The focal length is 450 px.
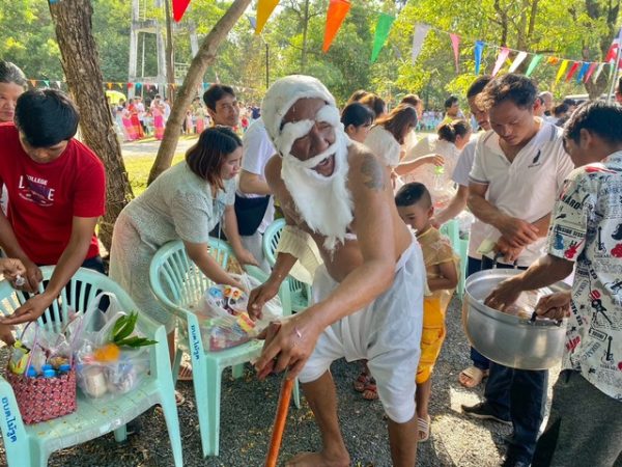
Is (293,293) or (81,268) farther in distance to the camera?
(293,293)

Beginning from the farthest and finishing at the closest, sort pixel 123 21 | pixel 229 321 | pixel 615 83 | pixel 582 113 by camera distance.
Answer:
pixel 123 21 > pixel 615 83 > pixel 229 321 > pixel 582 113

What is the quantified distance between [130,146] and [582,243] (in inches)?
603

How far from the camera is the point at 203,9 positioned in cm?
1355

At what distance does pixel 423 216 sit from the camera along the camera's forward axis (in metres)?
2.51

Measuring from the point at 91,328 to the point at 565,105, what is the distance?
8.16m

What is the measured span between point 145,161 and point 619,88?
414 inches

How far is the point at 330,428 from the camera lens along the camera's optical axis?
7.23 feet

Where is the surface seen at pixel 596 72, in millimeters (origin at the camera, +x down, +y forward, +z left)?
(-3478, 9812, -6162)

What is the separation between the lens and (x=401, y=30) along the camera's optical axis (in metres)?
10.3

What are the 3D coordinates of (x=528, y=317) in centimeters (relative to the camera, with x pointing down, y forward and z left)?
(38, 205, -98)

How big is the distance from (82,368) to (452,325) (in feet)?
10.0

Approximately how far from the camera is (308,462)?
219cm

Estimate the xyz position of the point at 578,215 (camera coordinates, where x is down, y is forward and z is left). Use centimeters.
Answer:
(-6, 149, -88)

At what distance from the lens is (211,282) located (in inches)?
113

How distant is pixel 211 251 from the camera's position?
112 inches

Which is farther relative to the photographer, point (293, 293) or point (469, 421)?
point (293, 293)

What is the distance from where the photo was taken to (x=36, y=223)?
7.39 feet

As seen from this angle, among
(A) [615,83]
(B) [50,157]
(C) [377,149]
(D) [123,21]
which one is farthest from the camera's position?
(D) [123,21]

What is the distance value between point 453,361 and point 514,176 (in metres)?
1.56

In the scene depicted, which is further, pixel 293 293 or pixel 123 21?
pixel 123 21

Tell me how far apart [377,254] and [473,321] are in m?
0.79

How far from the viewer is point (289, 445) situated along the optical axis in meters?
2.46
